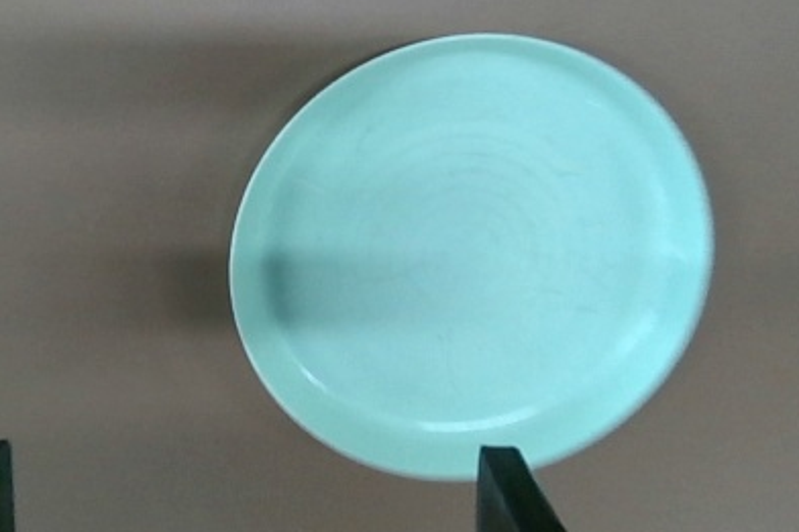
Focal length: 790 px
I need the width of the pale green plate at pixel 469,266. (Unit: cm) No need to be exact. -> ~19 centimetres
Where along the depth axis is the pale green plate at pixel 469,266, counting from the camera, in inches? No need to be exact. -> ~13 inches
